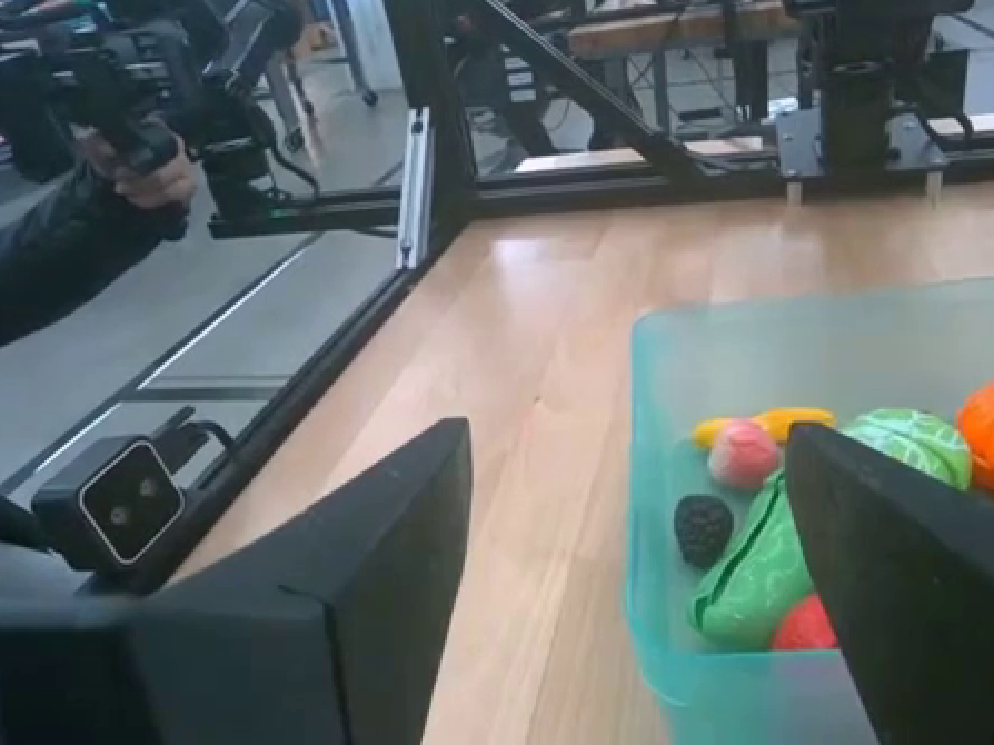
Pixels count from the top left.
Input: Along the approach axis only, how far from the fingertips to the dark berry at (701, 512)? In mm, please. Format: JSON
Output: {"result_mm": 144}
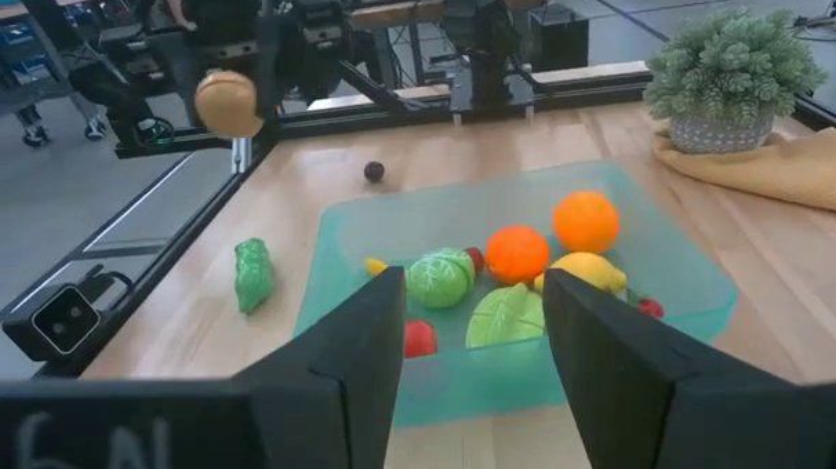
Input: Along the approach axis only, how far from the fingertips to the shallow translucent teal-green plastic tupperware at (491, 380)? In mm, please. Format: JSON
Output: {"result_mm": 111}
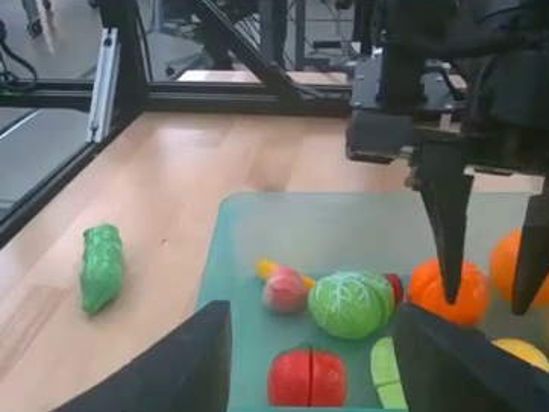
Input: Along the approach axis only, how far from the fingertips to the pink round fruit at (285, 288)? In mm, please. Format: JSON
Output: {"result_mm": 212}
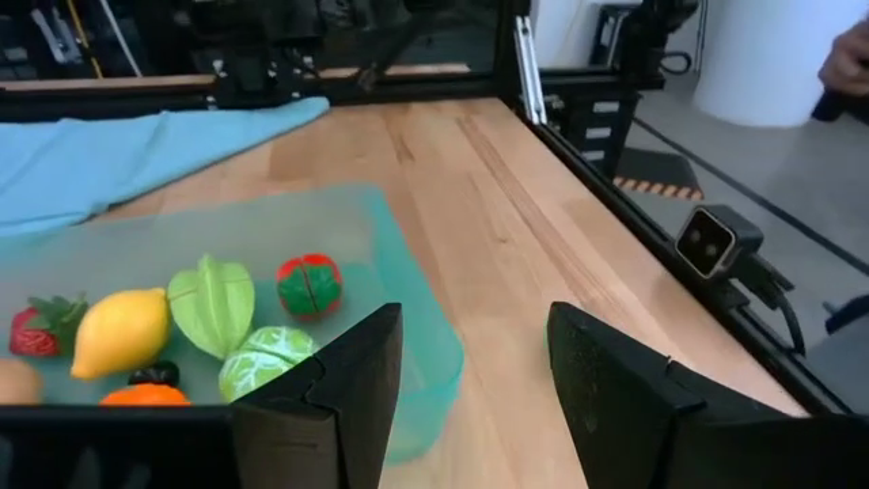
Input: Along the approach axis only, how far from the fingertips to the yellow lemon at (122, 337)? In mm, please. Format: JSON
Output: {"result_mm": 118}
